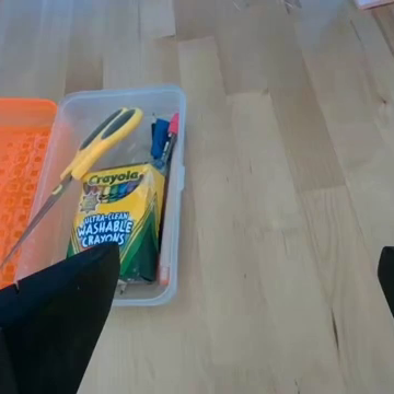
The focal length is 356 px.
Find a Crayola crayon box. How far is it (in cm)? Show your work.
Location: (114, 214)
Edges: (75, 213), (160, 224)
Span in pixels = √((160 - 75)² + (224 - 213)²) = 86 px
True span ≈ 7.5 cm
Distance = focal length × true span / span in pixels = 356 × 7.5 / 86 = 31.0 cm
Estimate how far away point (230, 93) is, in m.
0.390
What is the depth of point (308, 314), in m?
0.281
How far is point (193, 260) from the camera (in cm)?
31.2
